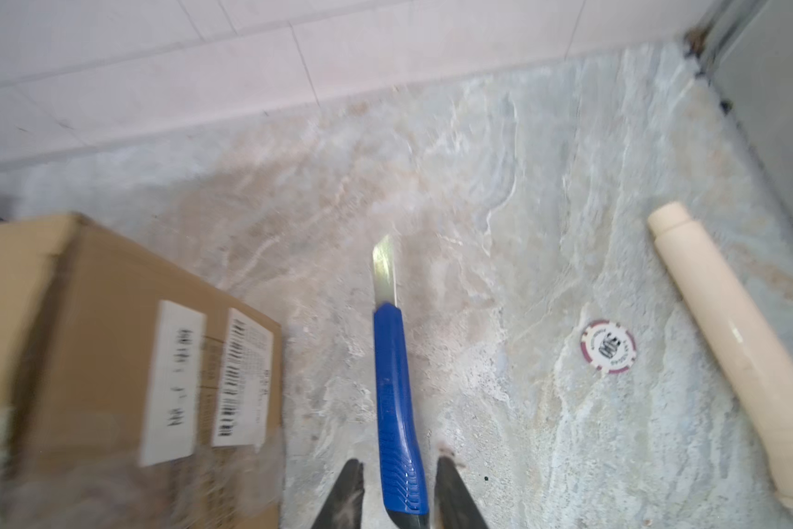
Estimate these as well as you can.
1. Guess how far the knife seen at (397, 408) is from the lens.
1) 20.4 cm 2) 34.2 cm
1
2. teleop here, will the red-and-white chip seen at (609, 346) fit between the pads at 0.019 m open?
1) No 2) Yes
1
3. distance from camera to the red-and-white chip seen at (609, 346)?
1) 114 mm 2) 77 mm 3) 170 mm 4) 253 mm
4
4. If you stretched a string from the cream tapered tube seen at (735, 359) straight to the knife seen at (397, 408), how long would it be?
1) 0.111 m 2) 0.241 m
2
